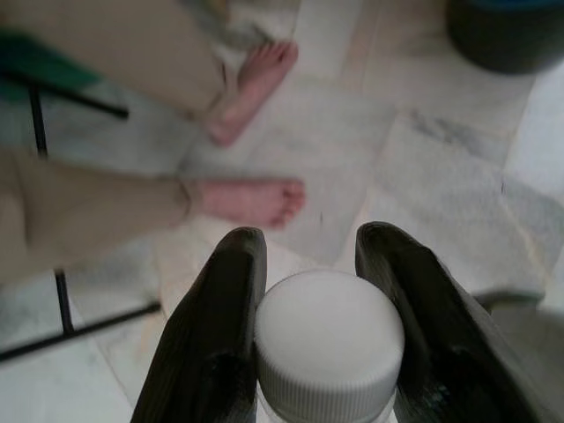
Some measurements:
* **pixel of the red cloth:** no red cloth visible
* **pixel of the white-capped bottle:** x=329, y=343
